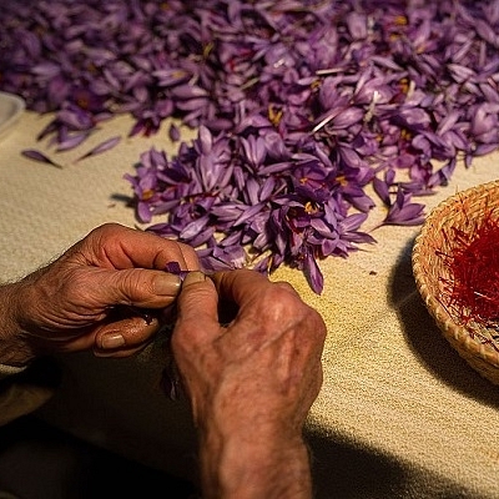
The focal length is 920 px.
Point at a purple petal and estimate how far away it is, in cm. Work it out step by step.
Location: (101, 147)
Opposite edges: (75, 161), (121, 137)
Size in the image = sqrt((121 - 75)^2 + (161 - 137)^2) = 52 px
Physical size ≈ 4.1 cm
Distance from the camera = focal length * physical size / size in the image = 920 * 4.1 / 52 = 72.5 cm
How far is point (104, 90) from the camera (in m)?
0.763
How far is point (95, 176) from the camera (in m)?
0.707
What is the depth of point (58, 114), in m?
0.752
